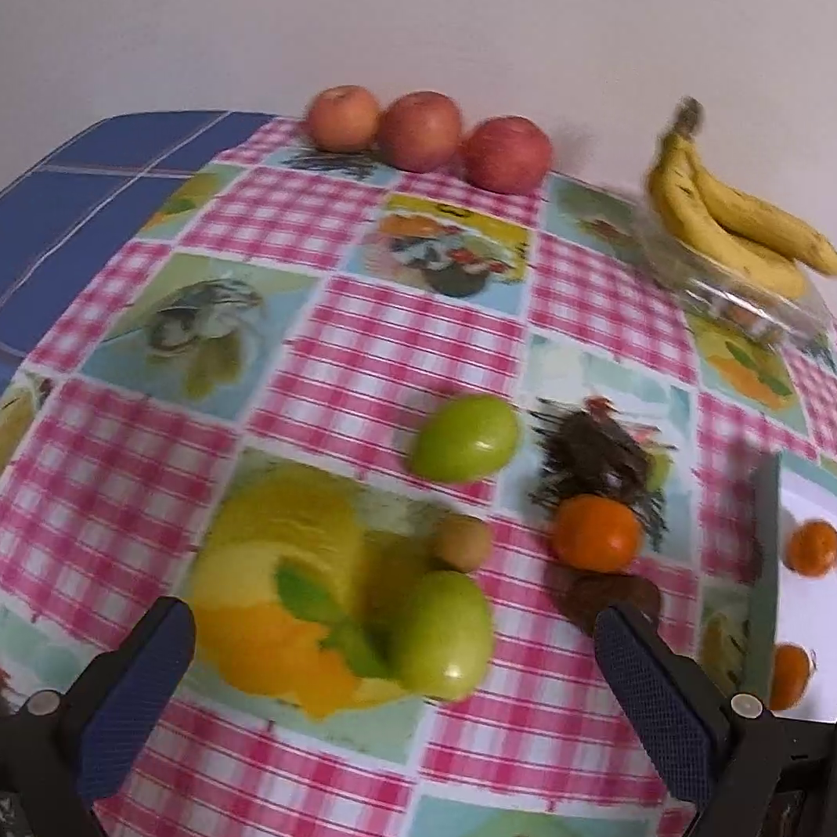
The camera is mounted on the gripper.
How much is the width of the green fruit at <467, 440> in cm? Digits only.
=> 4.5
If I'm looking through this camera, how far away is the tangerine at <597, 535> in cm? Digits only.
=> 18.2
